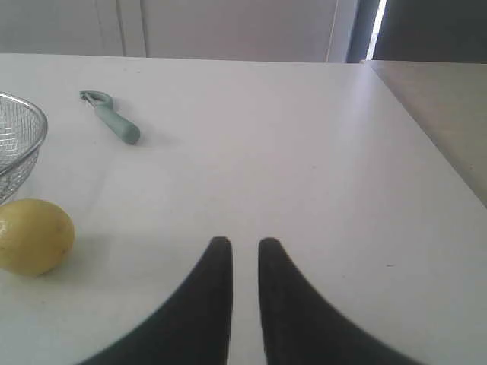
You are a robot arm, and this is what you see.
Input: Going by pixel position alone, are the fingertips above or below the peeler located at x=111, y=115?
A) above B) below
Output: B
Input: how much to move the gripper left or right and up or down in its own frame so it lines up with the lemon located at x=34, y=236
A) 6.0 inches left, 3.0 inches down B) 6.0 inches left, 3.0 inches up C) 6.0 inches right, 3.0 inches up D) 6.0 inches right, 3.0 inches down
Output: A
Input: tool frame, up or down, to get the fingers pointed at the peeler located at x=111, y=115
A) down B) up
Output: A
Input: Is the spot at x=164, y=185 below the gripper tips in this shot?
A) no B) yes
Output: A
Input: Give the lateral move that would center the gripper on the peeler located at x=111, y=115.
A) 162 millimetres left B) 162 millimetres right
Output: A
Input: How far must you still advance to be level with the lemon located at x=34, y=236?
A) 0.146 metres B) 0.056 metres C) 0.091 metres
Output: A
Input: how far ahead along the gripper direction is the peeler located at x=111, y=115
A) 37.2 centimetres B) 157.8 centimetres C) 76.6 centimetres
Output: A
